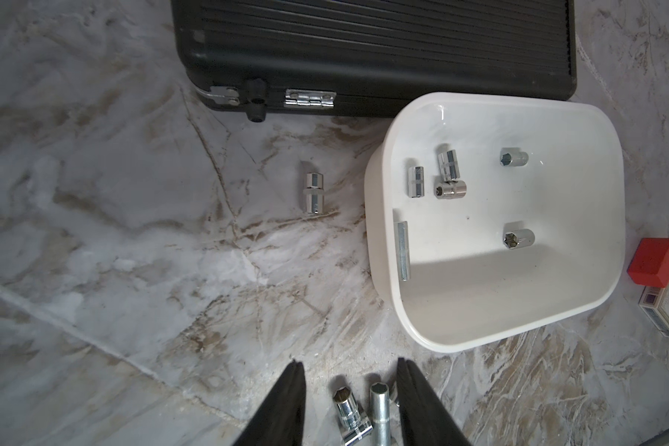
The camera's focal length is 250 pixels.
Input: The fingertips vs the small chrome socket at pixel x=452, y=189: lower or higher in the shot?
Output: In the shot, the fingertips appear lower than the small chrome socket at pixel x=452, y=189.
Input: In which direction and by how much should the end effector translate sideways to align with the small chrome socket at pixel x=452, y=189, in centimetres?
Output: For the small chrome socket at pixel x=452, y=189: 9.3 centimetres to the right.
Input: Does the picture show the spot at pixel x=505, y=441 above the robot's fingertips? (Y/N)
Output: N.
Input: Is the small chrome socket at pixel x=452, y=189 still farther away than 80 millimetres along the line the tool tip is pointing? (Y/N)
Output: Y
